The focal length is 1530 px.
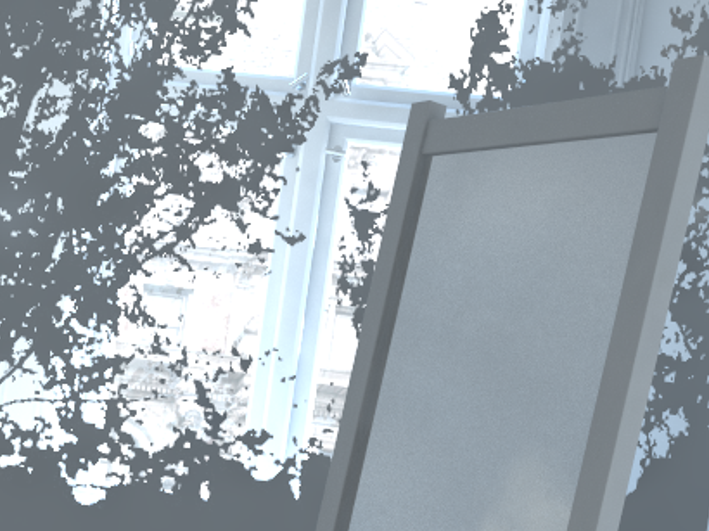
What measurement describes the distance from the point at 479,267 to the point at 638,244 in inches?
10.2

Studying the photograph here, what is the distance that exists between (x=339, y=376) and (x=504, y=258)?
2137mm

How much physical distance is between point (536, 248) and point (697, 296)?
153cm

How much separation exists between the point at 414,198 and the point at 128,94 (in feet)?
4.88

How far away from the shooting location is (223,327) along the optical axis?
380cm

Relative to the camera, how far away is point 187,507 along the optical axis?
3.12 meters

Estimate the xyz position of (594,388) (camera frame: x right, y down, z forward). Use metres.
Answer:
(0.22, 0.12, 1.48)

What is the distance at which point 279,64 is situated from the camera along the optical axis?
3.84 m

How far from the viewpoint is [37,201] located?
319 centimetres

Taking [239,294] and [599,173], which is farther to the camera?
[239,294]

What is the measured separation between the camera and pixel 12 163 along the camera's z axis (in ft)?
10.5

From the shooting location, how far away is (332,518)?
1791mm

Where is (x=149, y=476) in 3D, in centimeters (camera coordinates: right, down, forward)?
(-42, 43, 313)

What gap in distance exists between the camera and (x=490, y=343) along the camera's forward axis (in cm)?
163

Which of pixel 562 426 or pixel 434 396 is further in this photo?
pixel 434 396

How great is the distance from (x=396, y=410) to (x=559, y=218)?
0.31 m

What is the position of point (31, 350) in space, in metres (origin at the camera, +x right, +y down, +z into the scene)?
(-0.67, 0.17, 3.17)

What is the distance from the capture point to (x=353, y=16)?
3.80 metres

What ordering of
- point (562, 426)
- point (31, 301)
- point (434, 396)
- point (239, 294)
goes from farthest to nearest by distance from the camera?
point (239, 294) > point (31, 301) > point (434, 396) > point (562, 426)

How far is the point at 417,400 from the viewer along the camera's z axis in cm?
172

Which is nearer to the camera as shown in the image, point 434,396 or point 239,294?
point 434,396

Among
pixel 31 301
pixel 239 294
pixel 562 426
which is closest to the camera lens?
pixel 562 426

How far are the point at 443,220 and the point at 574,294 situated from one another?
0.27 metres
